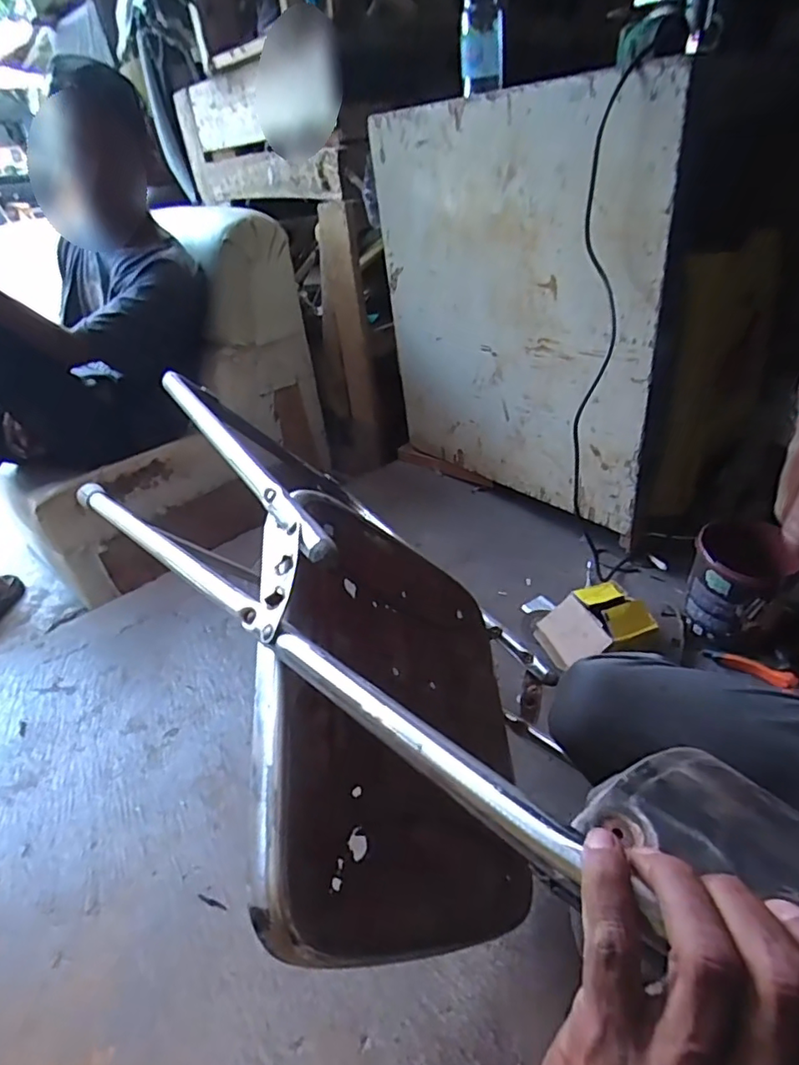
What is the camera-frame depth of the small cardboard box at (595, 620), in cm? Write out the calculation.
Edge pixels: (536, 640), (648, 608)
Real span across the line of sight ≈ 18.4 cm
Span in pixels = √((648 - 536)² + (640 - 608)²) = 116 px
Focal length ≈ 570 px
Depth = focal length × real span / span in pixels = 570 × 18.4 / 116 = 90.4 cm
